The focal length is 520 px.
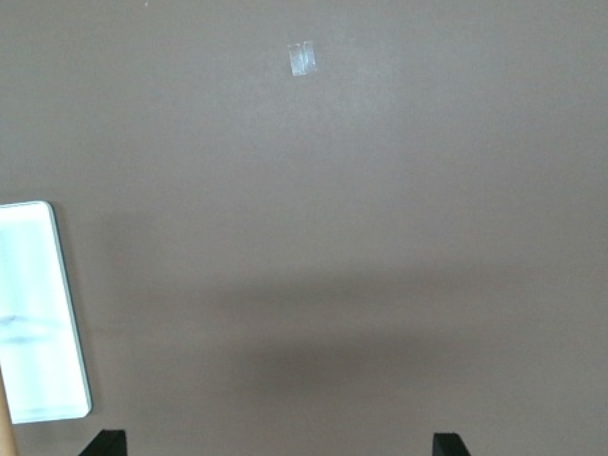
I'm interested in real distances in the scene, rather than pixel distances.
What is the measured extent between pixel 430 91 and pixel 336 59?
0.097m

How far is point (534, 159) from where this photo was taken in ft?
1.678

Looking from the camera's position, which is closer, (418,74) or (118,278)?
(418,74)

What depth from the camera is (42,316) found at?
0.565 metres

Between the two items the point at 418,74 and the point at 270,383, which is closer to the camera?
the point at 418,74

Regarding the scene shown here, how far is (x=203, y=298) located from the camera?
21.70 inches

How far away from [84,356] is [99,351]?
0.061ft

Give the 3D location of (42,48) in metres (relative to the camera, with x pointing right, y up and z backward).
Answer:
(-0.264, 0.181, -0.531)

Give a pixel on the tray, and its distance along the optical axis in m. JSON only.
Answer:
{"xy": [31, 322], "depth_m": 0.566}

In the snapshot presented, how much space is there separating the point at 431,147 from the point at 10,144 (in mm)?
435

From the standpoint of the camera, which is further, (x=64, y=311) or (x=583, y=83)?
(x=64, y=311)

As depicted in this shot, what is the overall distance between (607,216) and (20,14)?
625mm

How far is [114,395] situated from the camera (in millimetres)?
573

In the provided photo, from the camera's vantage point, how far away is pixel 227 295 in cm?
54.9

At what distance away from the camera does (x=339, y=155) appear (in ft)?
1.718

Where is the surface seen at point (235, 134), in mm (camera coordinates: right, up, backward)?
(-69, 95, -528)

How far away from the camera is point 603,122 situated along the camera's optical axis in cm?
50.3

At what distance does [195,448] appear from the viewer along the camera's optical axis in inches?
22.59
